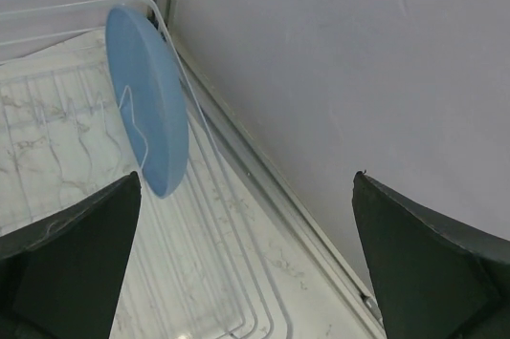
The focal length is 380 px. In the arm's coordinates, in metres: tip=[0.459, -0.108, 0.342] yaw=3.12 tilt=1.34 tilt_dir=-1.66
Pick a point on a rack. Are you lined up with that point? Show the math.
Rack: at (35, 135)
Where the gripper would land, going straight down: (173, 273)
Gap right in the picture ≈ -0.177 m
Gap up in the picture ≈ 0.152 m
Picture right, in the arm's axes = (cos(yaw), sin(yaw)) = (cos(3.12), sin(3.12)) = (-1.000, 0.022)
Picture up, in the arm's axes = (-sin(yaw), cos(yaw)) = (-0.022, -1.000)
Move = gap right · picture right + gap up · picture up = -0.177 · (-1.000, 0.022) + 0.152 · (-0.022, -1.000) = (0.174, -0.156) m
Target = tip + move = (0.459, -0.108) + (0.174, -0.156) = (0.633, -0.264) m
Length of the move = √(0.174² + (-0.156)²) = 0.234 m
Lined up (within 0.02 m)? 0.234 ≥ 0.02, so no
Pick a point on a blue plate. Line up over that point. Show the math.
Blue plate: at (142, 63)
Where the gripper would land, going straight down: (173, 273)
Gap right in the picture ≈ -0.056 m
Gap up in the picture ≈ 0.158 m
Picture right, in the arm's axes = (cos(yaw), sin(yaw)) = (cos(3.12), sin(3.12)) = (-1.000, 0.022)
Picture up, in the arm's axes = (-sin(yaw), cos(yaw)) = (-0.022, -1.000)
Move = gap right · picture right + gap up · picture up = -0.056 · (-1.000, 0.022) + 0.158 · (-0.022, -1.000) = (0.053, -0.159) m
Target = tip + move = (0.459, -0.108) + (0.053, -0.159) = (0.512, -0.267) m
Length of the move = √(0.053² + (-0.159)²) = 0.168 m
Lined up before moving (within 0.02 m)? 0.168 ≥ 0.02, so no
